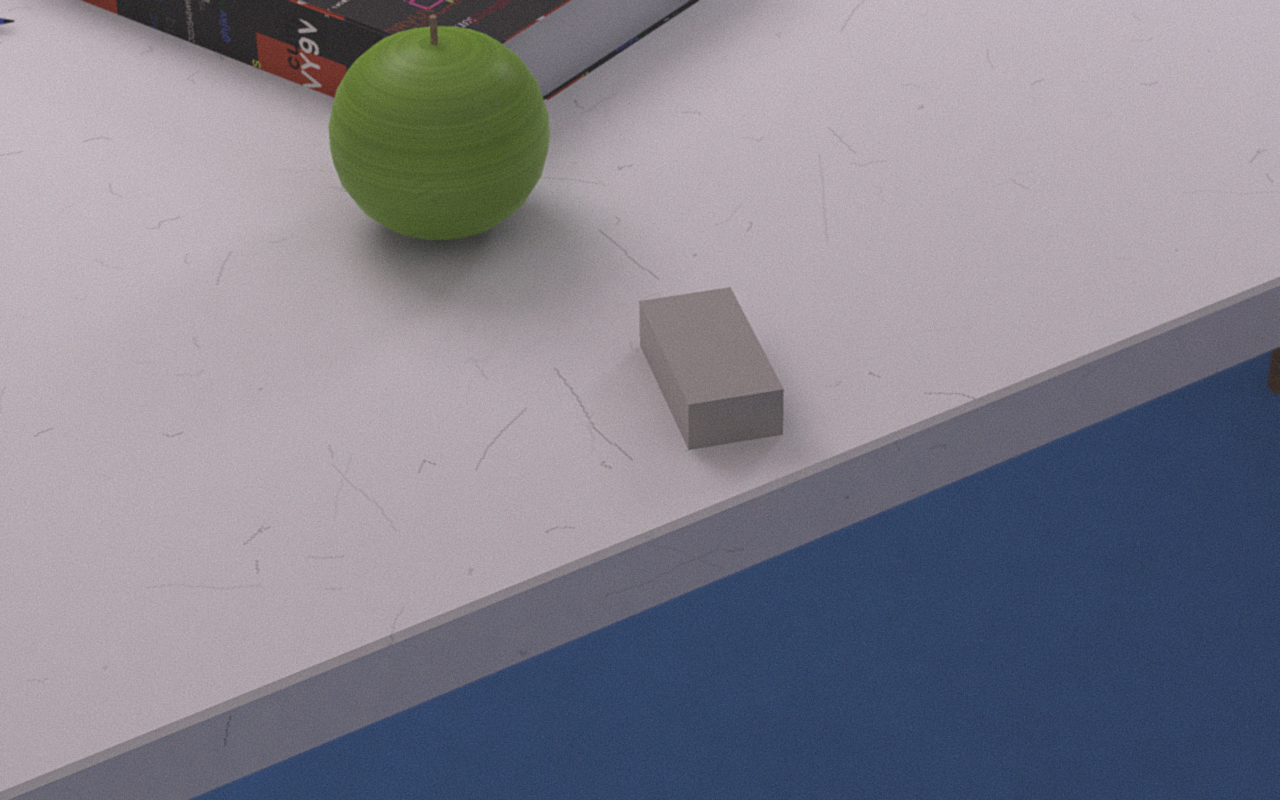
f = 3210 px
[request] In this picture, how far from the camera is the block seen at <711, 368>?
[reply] Around 101.0 cm.
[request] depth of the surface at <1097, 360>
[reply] Around 104.6 cm.
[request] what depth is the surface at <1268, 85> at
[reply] Around 118.7 cm.
